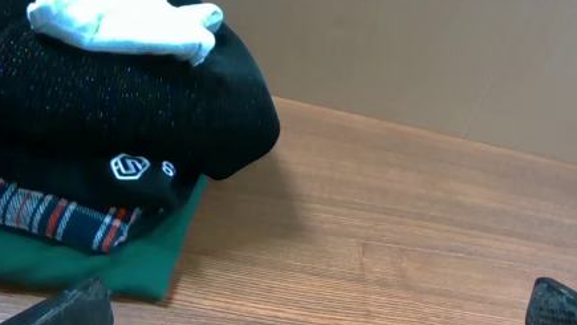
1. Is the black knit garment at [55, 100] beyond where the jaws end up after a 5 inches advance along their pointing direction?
Yes.
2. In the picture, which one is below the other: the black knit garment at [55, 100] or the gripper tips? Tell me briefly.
The gripper tips appear below the black knit garment at [55, 100] in the picture.
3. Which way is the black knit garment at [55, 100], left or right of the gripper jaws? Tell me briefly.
The black knit garment at [55, 100] lies to the gripper's left.
